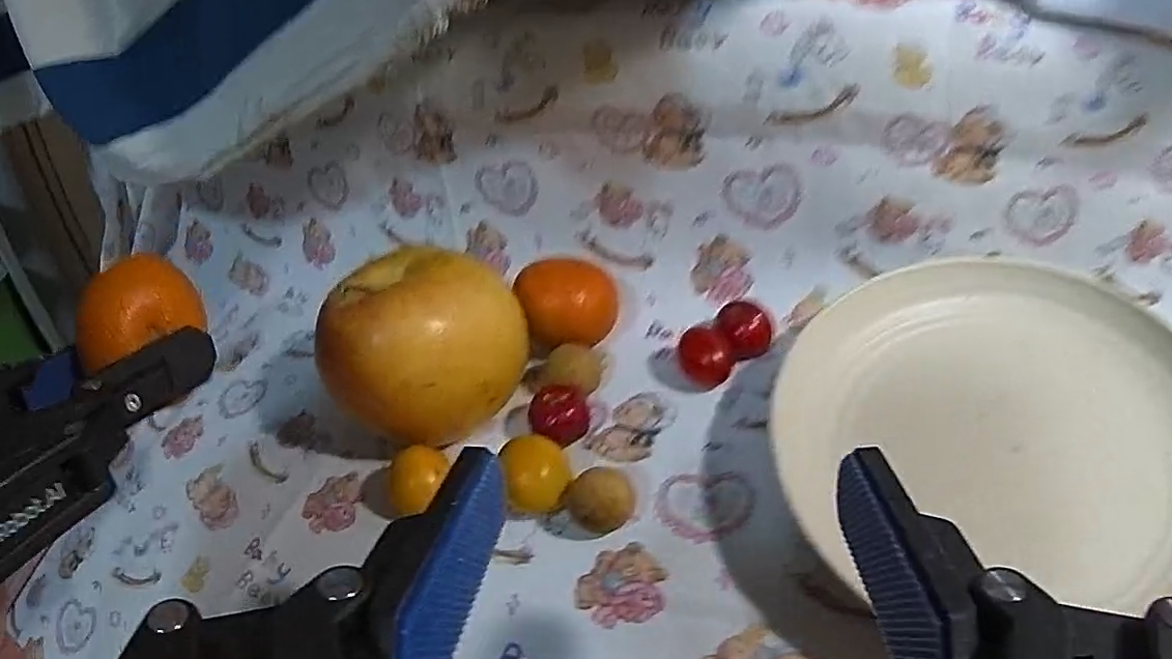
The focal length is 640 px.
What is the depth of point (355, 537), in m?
0.22
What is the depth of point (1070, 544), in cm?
17.4
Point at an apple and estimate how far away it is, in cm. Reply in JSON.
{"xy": [421, 338], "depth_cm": 21.3}
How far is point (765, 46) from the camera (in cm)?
24.0
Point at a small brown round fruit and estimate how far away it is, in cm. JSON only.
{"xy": [599, 502], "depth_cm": 20.5}
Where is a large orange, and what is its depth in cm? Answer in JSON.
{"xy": [139, 301], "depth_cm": 14.1}
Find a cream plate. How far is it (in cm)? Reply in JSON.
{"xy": [1042, 413], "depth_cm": 21.8}
